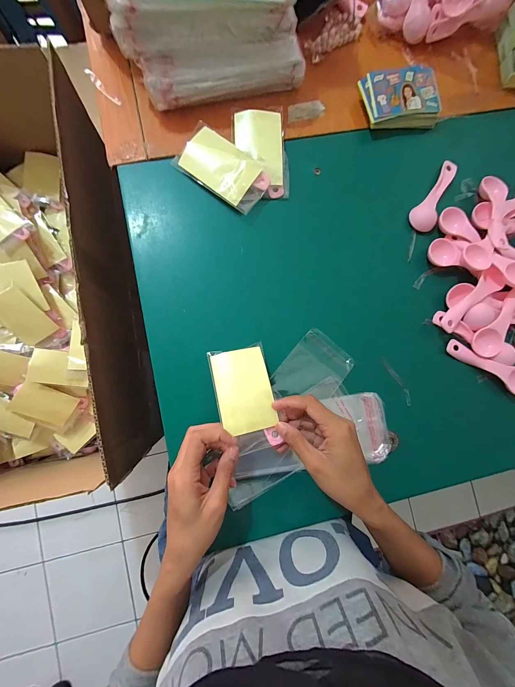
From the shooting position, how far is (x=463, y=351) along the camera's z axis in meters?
0.32

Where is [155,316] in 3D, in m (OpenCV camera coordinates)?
(-0.124, -0.033, 0.311)

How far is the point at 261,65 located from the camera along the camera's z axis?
312mm

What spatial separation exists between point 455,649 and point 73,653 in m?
1.45

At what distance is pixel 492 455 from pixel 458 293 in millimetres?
230

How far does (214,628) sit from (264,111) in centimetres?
53.8

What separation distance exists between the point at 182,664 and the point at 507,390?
42.7 centimetres

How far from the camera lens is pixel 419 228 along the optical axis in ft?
1.11

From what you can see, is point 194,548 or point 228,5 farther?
point 228,5

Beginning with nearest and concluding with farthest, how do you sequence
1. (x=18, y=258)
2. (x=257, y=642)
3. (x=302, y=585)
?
1. (x=257, y=642)
2. (x=302, y=585)
3. (x=18, y=258)

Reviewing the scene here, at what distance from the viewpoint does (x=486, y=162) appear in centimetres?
36.0

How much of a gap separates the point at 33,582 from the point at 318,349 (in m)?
1.42

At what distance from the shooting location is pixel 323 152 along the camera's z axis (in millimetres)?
344

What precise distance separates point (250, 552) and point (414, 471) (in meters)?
0.30

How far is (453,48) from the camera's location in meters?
0.37

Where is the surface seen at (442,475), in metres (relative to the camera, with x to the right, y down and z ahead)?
(0.290, 0.207, 0.401)

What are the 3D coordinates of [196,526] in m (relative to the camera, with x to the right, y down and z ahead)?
(-0.053, 0.162, 0.226)

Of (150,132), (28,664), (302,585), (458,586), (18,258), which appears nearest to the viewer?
(302,585)

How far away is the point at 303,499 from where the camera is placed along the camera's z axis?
1.038 ft

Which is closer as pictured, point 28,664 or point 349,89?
point 349,89

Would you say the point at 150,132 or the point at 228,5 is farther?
the point at 150,132

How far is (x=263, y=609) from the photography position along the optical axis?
21.4 centimetres

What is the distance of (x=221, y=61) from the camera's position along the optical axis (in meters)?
0.30
